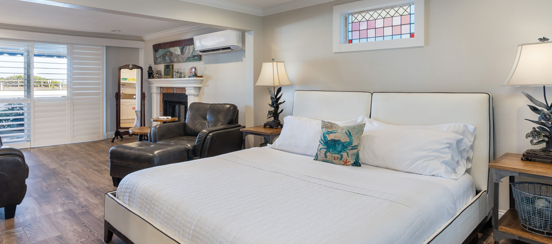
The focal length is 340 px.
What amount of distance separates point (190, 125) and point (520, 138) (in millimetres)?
3724

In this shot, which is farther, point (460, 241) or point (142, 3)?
point (142, 3)

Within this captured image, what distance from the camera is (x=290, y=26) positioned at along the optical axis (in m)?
4.17

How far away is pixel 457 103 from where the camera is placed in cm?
271

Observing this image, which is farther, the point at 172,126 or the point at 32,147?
the point at 32,147

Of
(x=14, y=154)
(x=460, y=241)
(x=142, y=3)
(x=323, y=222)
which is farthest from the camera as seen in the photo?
(x=142, y=3)

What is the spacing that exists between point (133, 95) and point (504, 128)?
20.7 ft

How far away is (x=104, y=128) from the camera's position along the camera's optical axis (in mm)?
6891

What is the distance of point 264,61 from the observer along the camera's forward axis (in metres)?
4.52

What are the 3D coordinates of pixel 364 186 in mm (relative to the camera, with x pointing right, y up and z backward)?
(533, -390, -2088)

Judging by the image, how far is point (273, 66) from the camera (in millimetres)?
3894

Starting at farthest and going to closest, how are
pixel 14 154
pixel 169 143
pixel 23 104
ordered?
pixel 23 104 → pixel 169 143 → pixel 14 154

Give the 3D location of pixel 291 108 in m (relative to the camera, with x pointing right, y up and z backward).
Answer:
(0.19, 0.17, -4.17)

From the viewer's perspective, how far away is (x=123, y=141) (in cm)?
665

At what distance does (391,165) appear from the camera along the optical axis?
2528 millimetres

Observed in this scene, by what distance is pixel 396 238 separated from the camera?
1.50 m

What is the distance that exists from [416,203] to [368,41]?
210 cm

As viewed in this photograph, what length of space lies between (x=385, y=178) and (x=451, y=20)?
161 centimetres

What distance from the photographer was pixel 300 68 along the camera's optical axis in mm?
4088

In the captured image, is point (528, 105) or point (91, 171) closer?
point (528, 105)

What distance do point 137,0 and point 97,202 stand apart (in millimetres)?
2003

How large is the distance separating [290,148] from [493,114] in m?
1.67

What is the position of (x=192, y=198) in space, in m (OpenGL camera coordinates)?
(-0.45, -0.41, -1.83)
